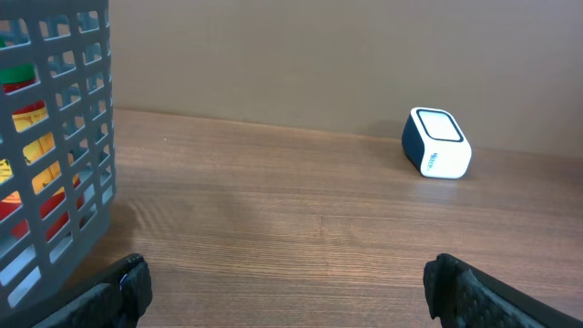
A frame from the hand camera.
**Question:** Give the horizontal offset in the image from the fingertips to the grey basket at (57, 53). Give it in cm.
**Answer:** left 15.3 cm

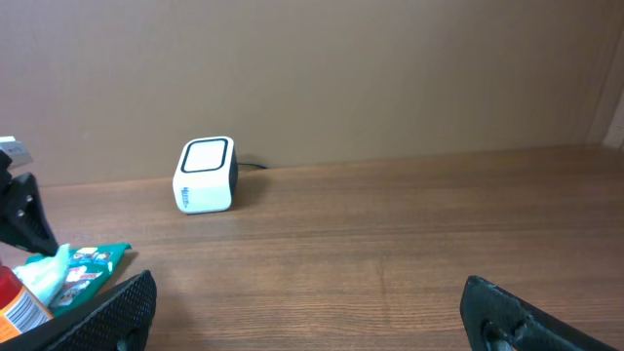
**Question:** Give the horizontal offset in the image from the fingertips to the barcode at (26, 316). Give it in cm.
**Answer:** left 18.9 cm

